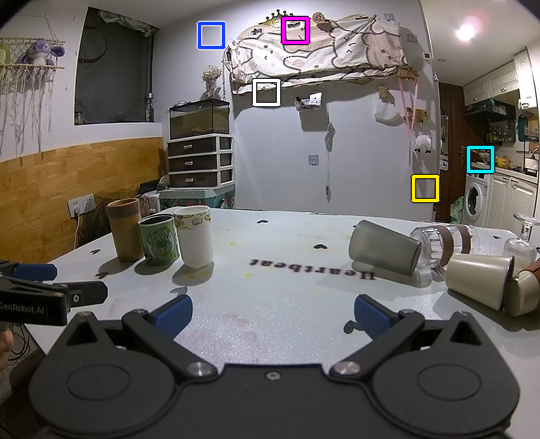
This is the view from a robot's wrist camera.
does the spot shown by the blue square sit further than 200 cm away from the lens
no
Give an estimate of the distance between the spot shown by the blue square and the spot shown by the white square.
60.3 cm
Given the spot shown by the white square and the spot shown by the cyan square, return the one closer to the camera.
the spot shown by the white square
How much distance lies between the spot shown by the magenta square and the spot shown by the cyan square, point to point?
274.2 cm
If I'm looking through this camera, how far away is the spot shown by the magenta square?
102.1 cm
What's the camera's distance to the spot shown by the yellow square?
110.8 cm
